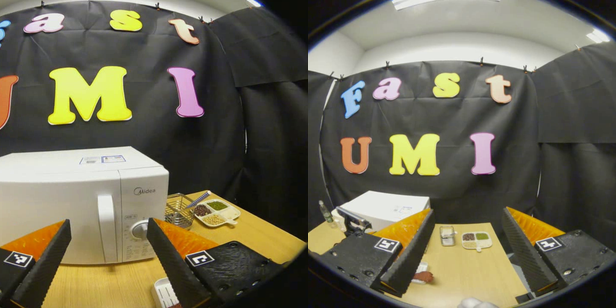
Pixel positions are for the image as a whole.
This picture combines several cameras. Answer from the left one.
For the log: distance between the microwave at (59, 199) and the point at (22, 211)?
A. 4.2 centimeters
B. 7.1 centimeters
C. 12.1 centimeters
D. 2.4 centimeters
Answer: B
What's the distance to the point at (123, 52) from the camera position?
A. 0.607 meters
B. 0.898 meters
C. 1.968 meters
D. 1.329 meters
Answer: A
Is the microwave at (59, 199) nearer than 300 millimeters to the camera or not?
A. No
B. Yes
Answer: B
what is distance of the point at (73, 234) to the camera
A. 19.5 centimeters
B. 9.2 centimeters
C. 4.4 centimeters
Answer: A
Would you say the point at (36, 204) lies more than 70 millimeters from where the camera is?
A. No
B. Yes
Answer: B
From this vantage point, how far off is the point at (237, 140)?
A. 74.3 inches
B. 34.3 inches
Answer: B
